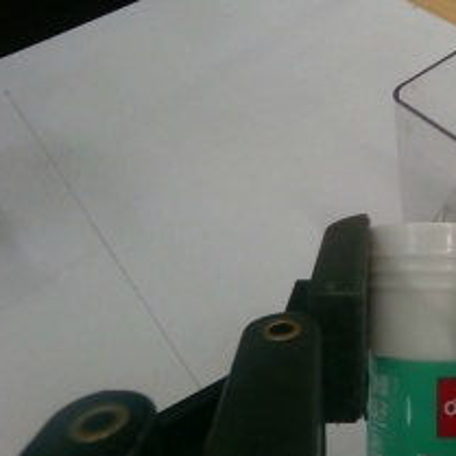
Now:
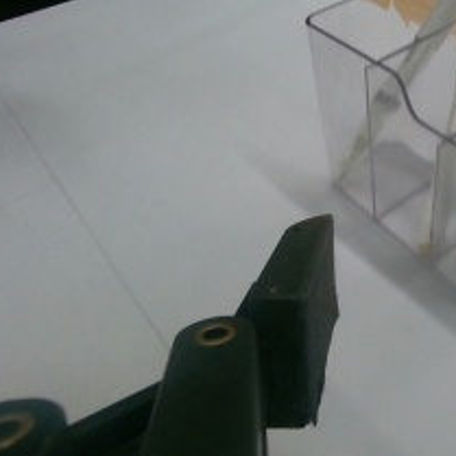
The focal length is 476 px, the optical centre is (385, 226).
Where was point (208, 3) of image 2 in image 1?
[244, 17]
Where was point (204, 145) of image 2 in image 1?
[258, 197]
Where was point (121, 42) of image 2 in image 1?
[156, 69]
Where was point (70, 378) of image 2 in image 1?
out of view
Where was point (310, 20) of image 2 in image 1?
[399, 94]
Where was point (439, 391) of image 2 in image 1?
out of view
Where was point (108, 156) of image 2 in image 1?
[156, 212]
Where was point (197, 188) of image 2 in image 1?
[256, 252]
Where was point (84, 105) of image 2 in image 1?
[125, 149]
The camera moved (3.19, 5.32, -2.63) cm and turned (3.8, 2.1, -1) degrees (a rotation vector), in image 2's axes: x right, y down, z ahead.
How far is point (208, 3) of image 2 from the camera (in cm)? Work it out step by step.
Same point in image 1: (244, 17)
Lens distortion: small
Corrected for the turn = (244, 17) rotated by (-3.8, -2.1, 1) degrees = (232, 49)
Shift in y = 49 - 3 = 46 px
Pixels from centre = 49 - 226 = -177 px
Depth = (focal length * move down - pixels from centre * move ahead) / shift = (476 * 5.32 - (-177) * (-2.63)) / 46 = (2532.32 - 465.51) / 46 = 2066.81 / 46 = 44.9 cm
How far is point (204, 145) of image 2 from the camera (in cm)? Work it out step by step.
Same point in image 1: (258, 197)
Lens distortion: small
Corrected for the turn = (258, 197) rotated by (-3.8, -2.1, 1) degrees = (240, 226)
Shift in y = 226 - 145 = 81 px
Pixels from centre = 226 - 226 = 0 px
Depth = (focal length * move down - pixels from centre * move ahead) / shift = (476 * 5.32 - 0 * (-2.63)) / 81 = (2532.32 - 0) / 81 = 2532.32 / 81 = 31.3 cm
